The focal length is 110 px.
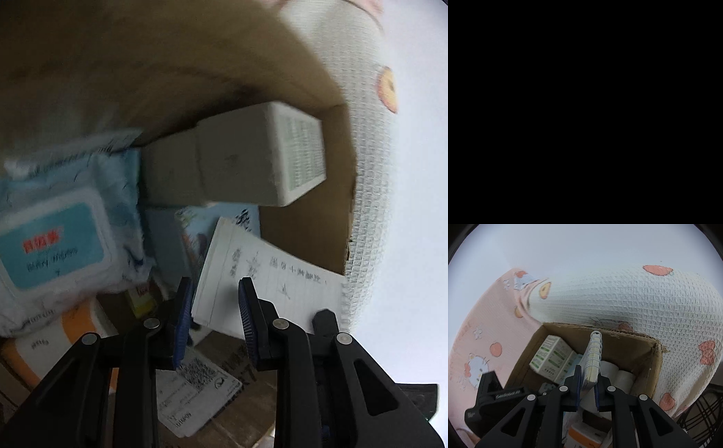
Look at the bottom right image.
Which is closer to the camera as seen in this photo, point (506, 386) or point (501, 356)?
point (506, 386)

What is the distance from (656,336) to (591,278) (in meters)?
0.152

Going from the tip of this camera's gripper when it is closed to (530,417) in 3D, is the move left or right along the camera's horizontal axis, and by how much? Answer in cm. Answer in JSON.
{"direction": "left", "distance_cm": 3.6}

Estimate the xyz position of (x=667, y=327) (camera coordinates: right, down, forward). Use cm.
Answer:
(13.1, -2.0, 13.0)

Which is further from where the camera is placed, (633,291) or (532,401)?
(633,291)

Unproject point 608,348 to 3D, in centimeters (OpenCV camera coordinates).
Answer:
(3.8, 1.5, 17.1)

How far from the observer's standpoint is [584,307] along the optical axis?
0.654 ft

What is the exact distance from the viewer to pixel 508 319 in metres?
0.362

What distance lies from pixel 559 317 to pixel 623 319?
164 millimetres

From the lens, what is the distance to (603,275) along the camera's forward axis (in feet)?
0.497

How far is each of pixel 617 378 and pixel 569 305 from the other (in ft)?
0.588

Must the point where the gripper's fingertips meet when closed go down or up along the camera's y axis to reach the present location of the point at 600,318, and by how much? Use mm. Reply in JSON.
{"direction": "up", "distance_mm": 76}

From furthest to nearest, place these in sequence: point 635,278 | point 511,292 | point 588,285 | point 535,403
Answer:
point 511,292
point 588,285
point 635,278
point 535,403

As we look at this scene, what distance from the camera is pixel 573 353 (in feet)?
0.794

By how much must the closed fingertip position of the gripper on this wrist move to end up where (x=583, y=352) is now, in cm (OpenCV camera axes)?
(-0.4, -0.9, 10.0)

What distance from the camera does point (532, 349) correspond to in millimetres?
218

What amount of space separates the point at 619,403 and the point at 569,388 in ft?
0.136

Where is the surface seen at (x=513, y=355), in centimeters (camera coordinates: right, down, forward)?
(-32.2, 7.1, 39.4)

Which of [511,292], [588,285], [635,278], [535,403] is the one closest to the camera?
[535,403]

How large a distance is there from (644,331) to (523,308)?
1.280 ft

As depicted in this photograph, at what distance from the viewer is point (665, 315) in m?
0.120

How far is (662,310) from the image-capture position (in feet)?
0.388

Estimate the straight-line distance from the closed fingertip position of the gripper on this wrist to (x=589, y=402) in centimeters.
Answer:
8.7

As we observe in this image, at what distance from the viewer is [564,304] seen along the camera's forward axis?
226 mm

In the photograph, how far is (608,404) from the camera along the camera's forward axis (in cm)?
6.6

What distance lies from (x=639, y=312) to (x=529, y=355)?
23.5 cm
